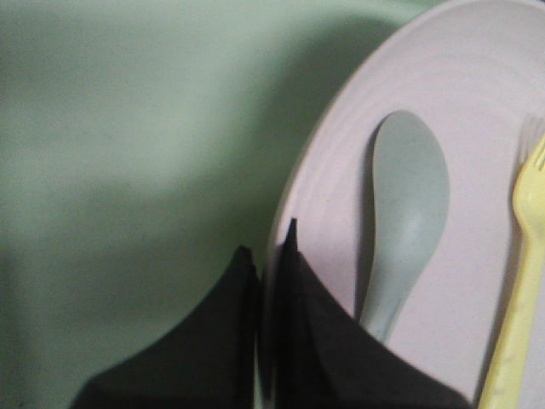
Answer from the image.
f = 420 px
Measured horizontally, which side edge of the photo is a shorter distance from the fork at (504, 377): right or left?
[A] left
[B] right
B

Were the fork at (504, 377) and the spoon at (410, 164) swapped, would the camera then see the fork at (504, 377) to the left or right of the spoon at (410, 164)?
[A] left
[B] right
A

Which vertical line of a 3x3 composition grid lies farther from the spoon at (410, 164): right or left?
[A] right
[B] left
B

